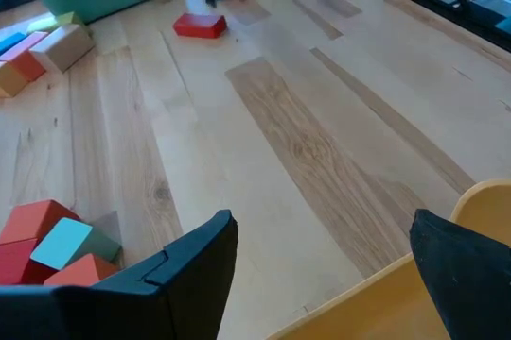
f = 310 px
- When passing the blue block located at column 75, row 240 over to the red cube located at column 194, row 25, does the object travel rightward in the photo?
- yes
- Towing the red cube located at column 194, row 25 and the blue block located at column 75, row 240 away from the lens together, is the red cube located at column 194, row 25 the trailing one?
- no
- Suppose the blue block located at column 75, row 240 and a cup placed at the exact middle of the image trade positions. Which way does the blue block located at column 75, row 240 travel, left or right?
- right
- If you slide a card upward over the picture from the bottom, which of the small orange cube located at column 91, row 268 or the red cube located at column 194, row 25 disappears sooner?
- the small orange cube
